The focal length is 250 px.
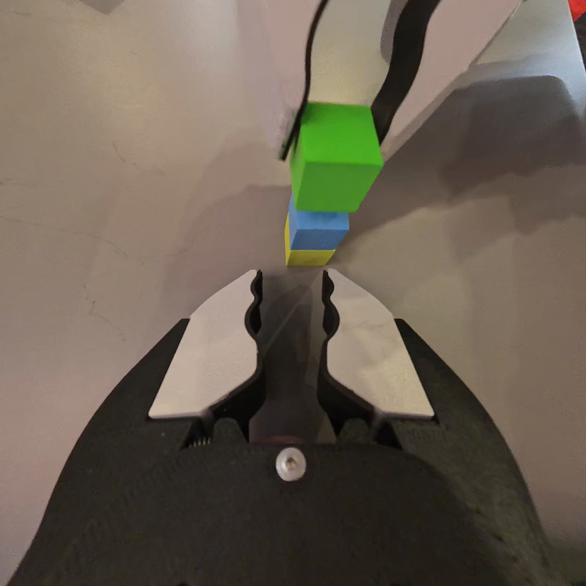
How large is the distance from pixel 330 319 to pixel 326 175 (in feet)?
0.175

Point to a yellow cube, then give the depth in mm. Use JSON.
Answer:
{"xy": [309, 257], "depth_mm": 145}

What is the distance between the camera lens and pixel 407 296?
0.536 ft

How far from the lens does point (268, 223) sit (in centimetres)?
16.4

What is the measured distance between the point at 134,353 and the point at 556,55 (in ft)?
1.512

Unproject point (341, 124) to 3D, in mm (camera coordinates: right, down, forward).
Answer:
(16, -56, 82)

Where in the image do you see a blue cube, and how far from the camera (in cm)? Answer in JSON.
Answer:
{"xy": [317, 231], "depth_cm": 11.1}

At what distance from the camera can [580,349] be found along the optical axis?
0.169m

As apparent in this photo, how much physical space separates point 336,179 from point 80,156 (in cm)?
17.7

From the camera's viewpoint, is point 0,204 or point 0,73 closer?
point 0,204

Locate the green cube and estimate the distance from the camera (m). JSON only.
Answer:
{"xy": [336, 158], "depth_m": 0.078}

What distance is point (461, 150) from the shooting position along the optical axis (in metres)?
0.201

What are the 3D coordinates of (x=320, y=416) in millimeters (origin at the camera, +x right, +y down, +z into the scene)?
(16, 70, 139)

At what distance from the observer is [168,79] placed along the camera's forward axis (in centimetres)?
18.3

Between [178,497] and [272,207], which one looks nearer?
[178,497]

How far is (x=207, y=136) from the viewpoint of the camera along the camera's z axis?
0.175 metres

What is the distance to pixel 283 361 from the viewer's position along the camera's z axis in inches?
5.65

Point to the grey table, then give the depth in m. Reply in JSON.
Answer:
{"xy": [126, 190], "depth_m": 0.158}

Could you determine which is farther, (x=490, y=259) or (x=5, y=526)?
(x=490, y=259)

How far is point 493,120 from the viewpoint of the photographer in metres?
0.214

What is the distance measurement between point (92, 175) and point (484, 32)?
20.2 cm
